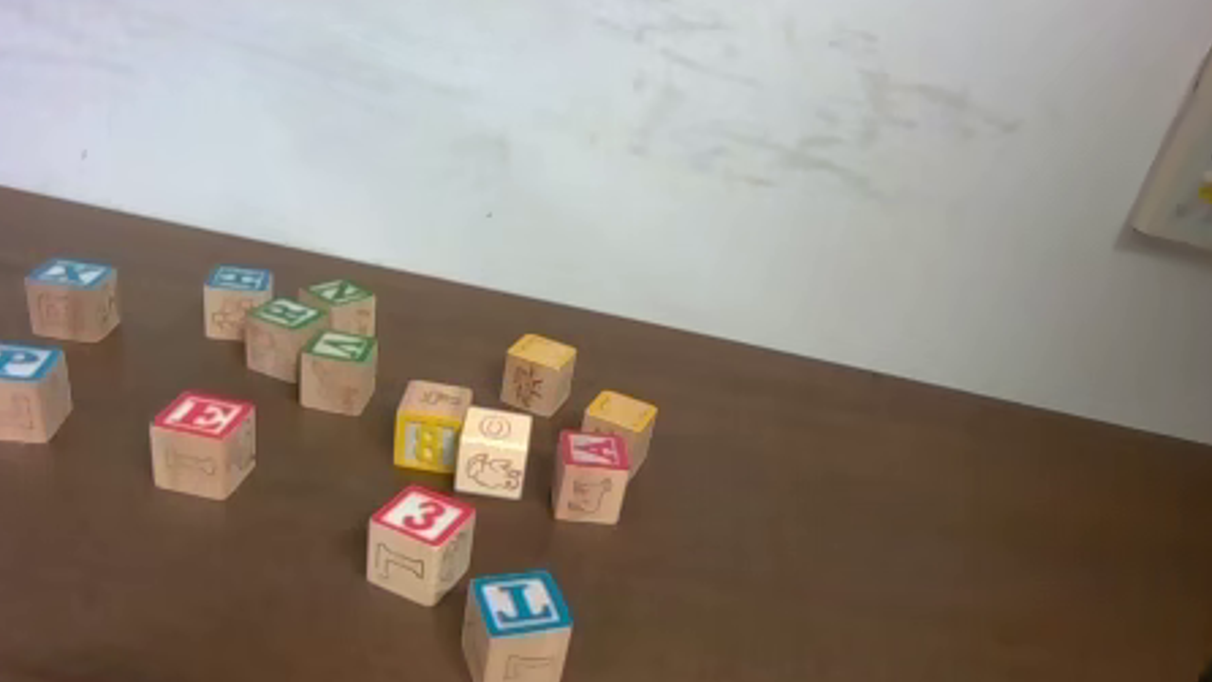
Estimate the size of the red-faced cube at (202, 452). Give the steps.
Actual size ≈ 4.3 cm
Edge pixels: (202, 392), (202, 495)
Size in pixels = 495 - 392 = 103 px
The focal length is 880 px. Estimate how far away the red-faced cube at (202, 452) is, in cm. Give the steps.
Depth = focal length * actual size / size in pixels = 880 * 4.3 / 103 = 36.7 cm
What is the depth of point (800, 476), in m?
0.492
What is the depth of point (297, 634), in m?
0.314
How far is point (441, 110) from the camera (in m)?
0.555
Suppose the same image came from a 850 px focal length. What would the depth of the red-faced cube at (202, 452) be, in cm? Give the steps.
Depth = focal length * actual size / size in pixels = 850 * 4.3 / 103 = 35.5 cm
